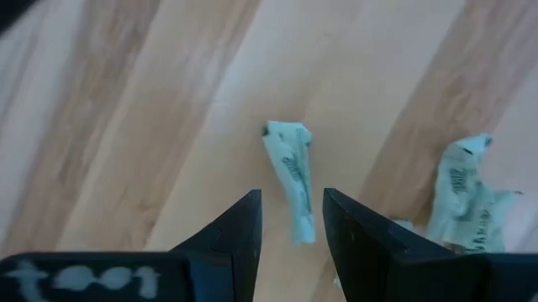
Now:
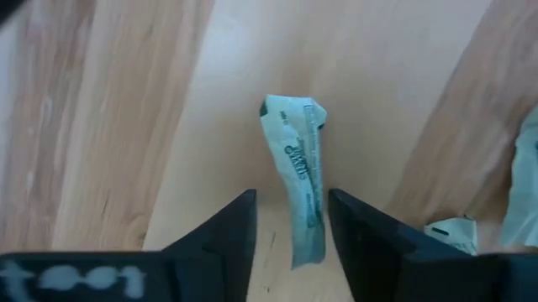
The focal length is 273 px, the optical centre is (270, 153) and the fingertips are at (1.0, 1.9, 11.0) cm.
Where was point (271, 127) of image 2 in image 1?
[271, 144]
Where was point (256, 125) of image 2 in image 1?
[256, 140]
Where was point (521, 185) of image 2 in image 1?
[441, 198]
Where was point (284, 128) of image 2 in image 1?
[281, 145]
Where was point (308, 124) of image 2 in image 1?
[298, 142]
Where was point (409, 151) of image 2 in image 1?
[368, 169]
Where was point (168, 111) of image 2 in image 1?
[190, 124]
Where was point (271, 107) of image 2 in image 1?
[271, 129]
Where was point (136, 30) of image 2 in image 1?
[175, 59]
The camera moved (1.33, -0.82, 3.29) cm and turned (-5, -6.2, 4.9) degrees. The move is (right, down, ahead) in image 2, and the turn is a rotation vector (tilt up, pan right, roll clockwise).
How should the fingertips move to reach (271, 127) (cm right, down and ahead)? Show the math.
Match in image 1: (271, 144)
Lens distortion: small
Corrected for the turn = (271, 144) rotated by (5, 6.2, -4.9) degrees = (299, 119)
Parallax in x = 299 - 271 = 28 px
Pixels from centre = 299 - 270 = 29 px
Depth = (focal length * move right - pixels from centre * move ahead) / parallax = (273 * 1.33 - 29 * 3.29) / 28 = (363.09 - 95.41) / 28 = 267.68 / 28 = 9.6 cm
Right of the camera = (x - centre x) * depth / focal length = (271 - 270) * 9.6 / 273 = 0.0 cm
Down from the camera = (y - centre y) * depth / focal length = (127 - 153) * 9.6 / 273 = -0.9 cm
From the fingertips = (right, down, depth) - fingertips = (0.0, -0.9, 9.6) - (1.0, 1.9, 11.0) = (-1.0, -2.8, -1.4) cm
Would closing now pinch that exact spot? no
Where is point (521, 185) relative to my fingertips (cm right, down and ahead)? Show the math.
Match in image 1: (441, 198)
Lens distortion: small
Corrected for the turn = (441, 198) rotated by (5, 6.2, -4.9) degrees = (486, 159)
Parallax in x = 486 - 521 = -35 px
Pixels from centre = 486 - 270 = 216 px
Depth = (focal length * move right - pixels from centre * move ahead) / parallax = (273 * 1.33 - 216 * 3.29) / (-35) = (363.09 - 710.64) / (-35) = -347.55 / (-35) = 9.9 cm
Right of the camera ≈ 9.3 cm
Down from the camera ≈ 1.2 cm
From the fingertips = (right, down, depth) - fingertips = (9.3, 1.2, 9.9) - (1.0, 1.9, 11.0) = (8.3, -0.7, -1.1) cm
Would closing now pinch that exact spot? no
